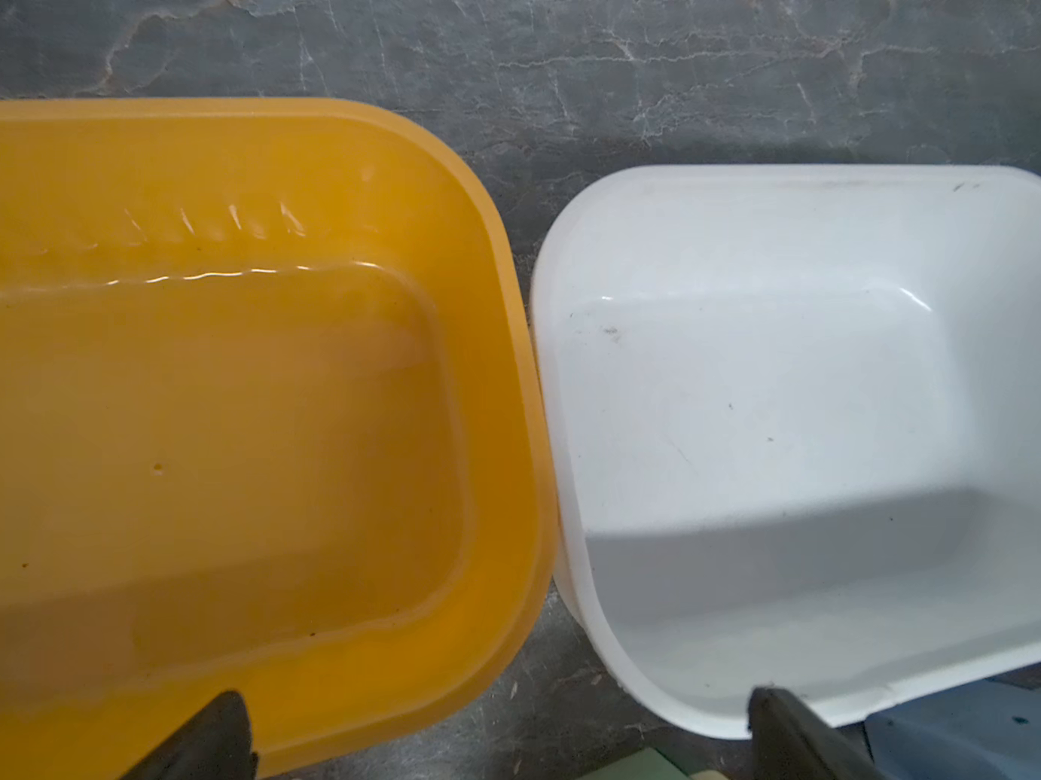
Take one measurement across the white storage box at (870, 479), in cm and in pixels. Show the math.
True size ≈ 16.5 cm
Endpoints: (840, 167), (892, 705)
Size in pixels = √((892 − 840)² + (705 − 167)²) = 541 px
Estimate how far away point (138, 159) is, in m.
0.147
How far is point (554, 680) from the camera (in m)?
0.194
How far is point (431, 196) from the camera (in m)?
0.165
